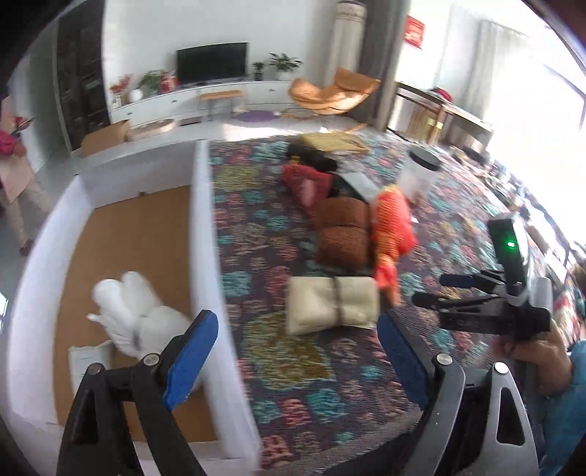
Does the black lid lie within pixel columns width / 2 to width? -> yes
Which side of centre would the orange plush fish appear on in a copy of this photo wrongly mirrored left-to-right twice, right or left? -> right
Suppose the photo fades out column by column, beginning on the left. Is the orange plush fish gone before the middle of the picture? -> no
Would tapping the black lid from the right move it closer to the middle of the image? -> yes
Which is safer from a crop that removes the bottom part of the photo, the black lid or the orange plush fish? -> the black lid
